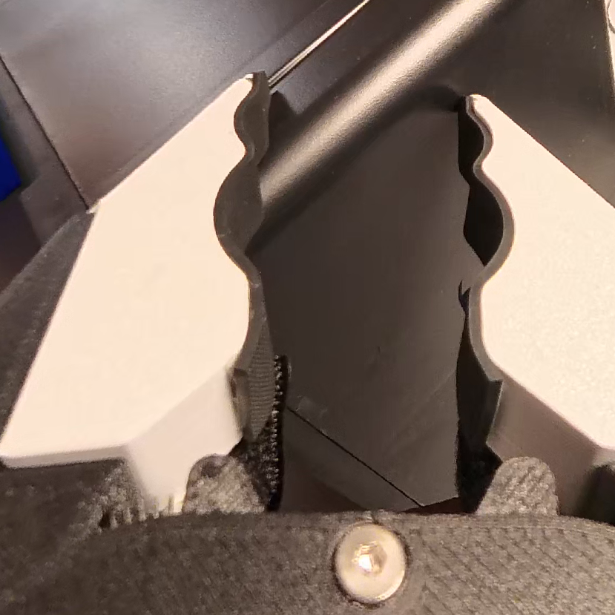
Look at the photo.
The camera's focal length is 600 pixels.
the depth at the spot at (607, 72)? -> 170 millimetres, roughly.
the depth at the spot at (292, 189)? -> 130 millimetres, roughly.
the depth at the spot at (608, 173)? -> 205 millimetres, roughly.
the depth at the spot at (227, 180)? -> 101 millimetres, roughly.
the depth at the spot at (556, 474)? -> 71 millimetres, roughly.
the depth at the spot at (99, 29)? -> 206 millimetres, roughly.
